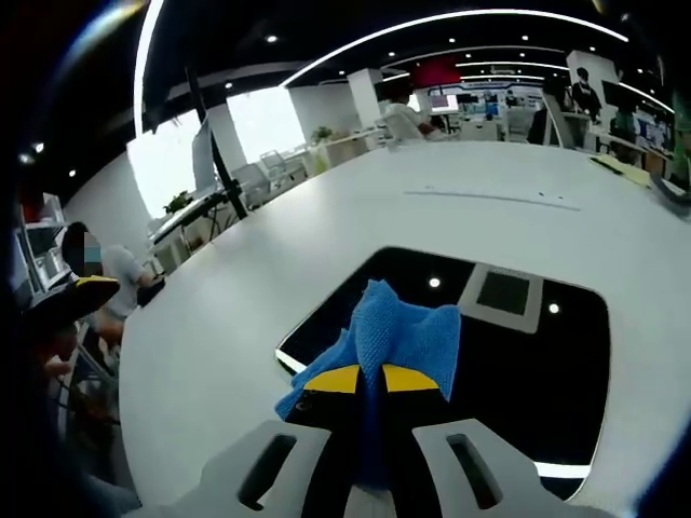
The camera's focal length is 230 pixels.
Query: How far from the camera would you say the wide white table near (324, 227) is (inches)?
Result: Roughly 13.9 inches from the viewpoint.
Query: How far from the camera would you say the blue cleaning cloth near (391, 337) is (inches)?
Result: Roughly 4.7 inches from the viewpoint.
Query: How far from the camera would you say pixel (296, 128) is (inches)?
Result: Roughly 173.7 inches from the viewpoint.
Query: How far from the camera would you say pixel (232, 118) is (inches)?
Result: Roughly 133.0 inches from the viewpoint.
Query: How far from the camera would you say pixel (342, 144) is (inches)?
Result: Roughly 136.9 inches from the viewpoint.
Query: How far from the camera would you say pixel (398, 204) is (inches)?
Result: Roughly 13.7 inches from the viewpoint.
